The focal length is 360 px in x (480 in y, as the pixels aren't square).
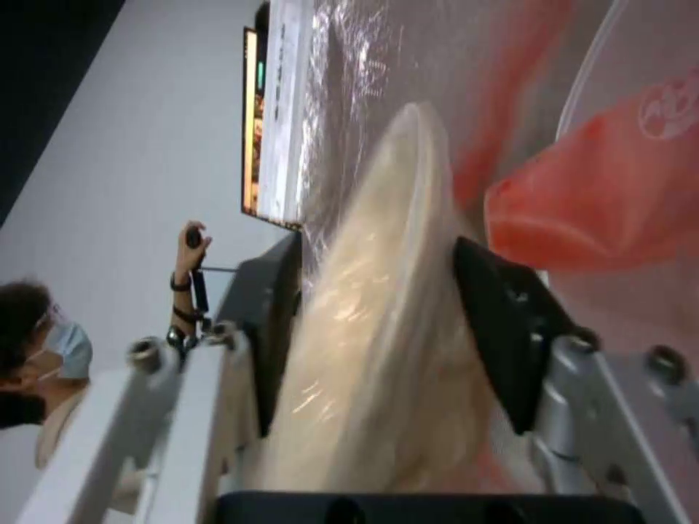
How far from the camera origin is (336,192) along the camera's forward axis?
0.955ft

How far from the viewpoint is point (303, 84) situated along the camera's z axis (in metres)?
0.270

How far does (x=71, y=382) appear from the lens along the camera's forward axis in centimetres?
96.6

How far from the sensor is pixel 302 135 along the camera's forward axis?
27.8 cm

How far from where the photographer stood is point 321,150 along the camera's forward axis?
0.283m

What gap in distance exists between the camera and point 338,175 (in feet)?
0.948

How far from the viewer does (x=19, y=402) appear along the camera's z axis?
90.0cm

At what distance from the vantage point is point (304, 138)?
0.914 ft

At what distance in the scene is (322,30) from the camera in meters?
0.261
